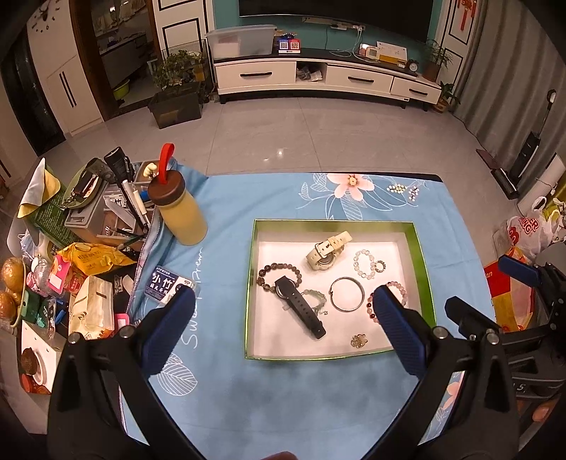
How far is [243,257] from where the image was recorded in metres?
0.377

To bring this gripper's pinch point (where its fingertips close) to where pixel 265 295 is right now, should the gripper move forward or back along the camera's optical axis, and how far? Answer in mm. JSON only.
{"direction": "forward", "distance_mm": 208}

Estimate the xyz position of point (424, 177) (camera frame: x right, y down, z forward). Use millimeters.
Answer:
(396, -131, 504)

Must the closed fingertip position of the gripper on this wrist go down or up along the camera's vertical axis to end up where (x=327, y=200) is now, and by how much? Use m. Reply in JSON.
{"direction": "up", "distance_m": 0.086}

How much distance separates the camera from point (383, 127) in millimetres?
1412

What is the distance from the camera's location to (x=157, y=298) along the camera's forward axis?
0.978 ft

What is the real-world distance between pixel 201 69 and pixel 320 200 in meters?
1.628

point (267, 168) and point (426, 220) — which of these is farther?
point (267, 168)

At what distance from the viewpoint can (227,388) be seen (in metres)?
0.255

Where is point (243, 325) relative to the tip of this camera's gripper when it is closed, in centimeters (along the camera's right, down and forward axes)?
(-6.2, 12.5, 18.2)

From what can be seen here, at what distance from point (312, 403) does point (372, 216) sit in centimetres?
37.1

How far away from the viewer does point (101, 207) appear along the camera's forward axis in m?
0.327

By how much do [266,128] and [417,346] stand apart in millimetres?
1443

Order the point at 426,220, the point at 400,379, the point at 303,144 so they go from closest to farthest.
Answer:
the point at 400,379
the point at 426,220
the point at 303,144

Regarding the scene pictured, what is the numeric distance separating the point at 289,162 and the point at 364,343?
3.312ft

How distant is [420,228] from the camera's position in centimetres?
41.1

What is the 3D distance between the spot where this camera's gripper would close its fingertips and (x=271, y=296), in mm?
223

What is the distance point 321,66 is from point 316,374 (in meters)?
1.873

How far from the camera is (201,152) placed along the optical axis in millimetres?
1199

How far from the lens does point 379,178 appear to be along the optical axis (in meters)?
0.481

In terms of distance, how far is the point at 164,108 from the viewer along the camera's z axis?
126.3cm

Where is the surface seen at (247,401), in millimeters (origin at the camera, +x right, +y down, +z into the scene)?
(-54, 267, 245)

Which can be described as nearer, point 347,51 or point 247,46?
point 247,46

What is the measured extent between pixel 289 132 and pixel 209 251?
113.3 centimetres

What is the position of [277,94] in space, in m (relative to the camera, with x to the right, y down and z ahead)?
(-0.043, -1.057, 1.541)

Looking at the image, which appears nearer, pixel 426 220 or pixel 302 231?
pixel 302 231

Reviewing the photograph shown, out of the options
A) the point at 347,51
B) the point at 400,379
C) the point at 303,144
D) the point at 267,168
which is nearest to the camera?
the point at 400,379
